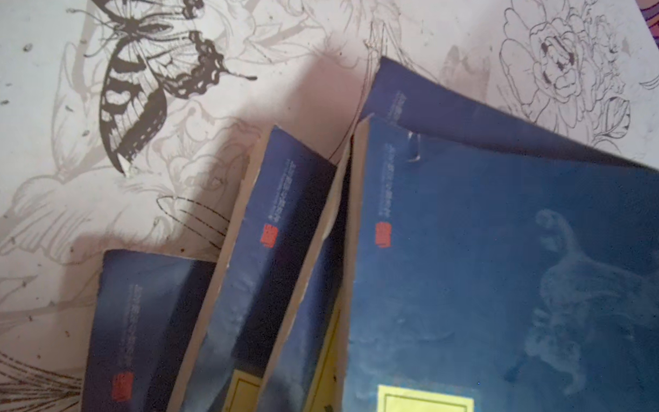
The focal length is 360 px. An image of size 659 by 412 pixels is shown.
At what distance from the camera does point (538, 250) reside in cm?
13.6

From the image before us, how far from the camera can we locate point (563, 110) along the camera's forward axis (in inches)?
10.98

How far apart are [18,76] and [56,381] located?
9.1 cm

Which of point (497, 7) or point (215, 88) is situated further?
point (497, 7)

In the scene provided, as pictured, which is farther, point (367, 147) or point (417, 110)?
point (417, 110)

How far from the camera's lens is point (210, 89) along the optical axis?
137 mm

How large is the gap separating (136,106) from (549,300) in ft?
0.49

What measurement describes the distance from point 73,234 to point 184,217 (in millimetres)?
37

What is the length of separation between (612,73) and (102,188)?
0.35 metres

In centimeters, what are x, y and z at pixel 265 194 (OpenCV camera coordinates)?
(-2.1, -0.3, 11.2)

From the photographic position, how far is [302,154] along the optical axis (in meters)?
0.12

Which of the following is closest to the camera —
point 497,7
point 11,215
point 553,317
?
point 11,215

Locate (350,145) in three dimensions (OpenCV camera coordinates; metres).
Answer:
(0.005, -0.018, 0.125)

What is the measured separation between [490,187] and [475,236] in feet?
0.06

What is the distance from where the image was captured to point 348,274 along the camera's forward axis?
110 millimetres

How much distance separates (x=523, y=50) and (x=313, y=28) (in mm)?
154

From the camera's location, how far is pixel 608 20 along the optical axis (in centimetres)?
33.2

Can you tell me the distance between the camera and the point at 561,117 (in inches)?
10.89

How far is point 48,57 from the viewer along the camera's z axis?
10.5 cm

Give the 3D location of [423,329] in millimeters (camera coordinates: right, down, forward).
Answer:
(26, 35, 114)

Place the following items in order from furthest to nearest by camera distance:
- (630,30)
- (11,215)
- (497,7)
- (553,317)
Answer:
(630,30) > (497,7) > (553,317) > (11,215)

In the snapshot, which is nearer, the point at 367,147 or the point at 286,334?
the point at 286,334

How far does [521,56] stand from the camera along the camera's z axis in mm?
261
